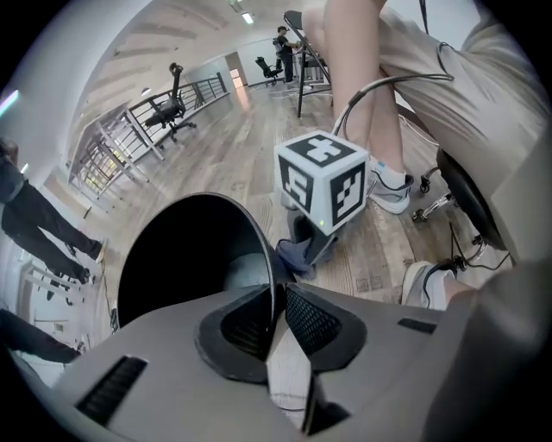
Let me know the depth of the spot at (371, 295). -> 24.0 cm
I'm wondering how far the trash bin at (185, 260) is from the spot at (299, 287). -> 17.6 cm
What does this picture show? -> A wide-angle view from a gripper shows it at the rim of a dark bin, with a cube bearing black-and-white markers just beyond and people and office chairs around the room.
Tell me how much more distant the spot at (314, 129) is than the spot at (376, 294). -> 43.7 cm
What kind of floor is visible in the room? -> A wood-look plank floor
